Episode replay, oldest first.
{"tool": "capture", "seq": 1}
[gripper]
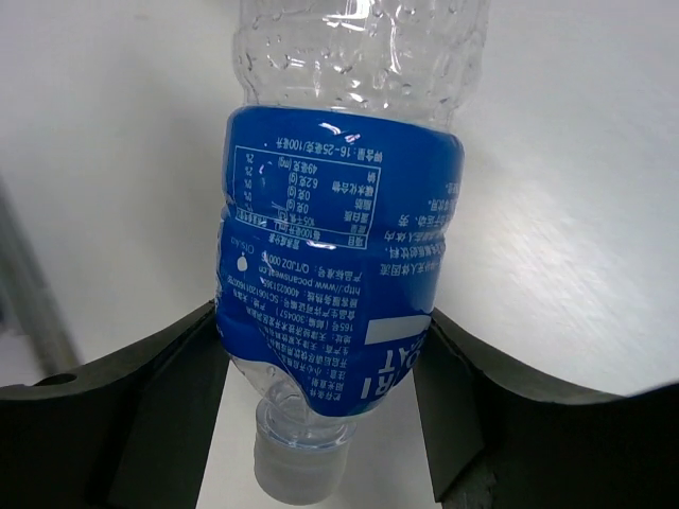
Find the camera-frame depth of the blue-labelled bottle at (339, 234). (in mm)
88

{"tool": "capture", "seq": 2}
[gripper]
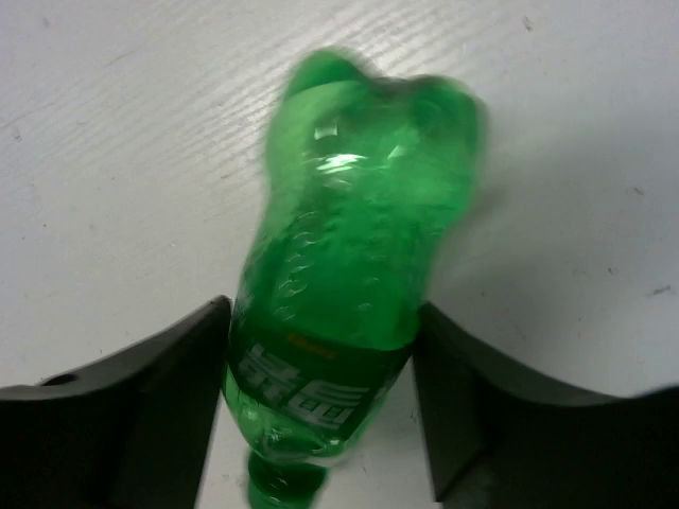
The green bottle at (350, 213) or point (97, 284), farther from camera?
point (97, 284)

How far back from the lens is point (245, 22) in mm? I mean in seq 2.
146

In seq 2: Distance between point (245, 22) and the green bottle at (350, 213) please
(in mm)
90

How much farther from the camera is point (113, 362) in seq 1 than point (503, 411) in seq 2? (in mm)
22

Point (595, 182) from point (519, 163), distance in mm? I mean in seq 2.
26

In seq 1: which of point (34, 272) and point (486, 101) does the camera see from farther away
point (34, 272)

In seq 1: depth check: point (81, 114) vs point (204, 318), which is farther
point (81, 114)

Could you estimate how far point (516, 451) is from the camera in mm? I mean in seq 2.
60

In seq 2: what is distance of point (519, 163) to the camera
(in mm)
143

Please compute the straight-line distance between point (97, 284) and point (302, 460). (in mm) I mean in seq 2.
122

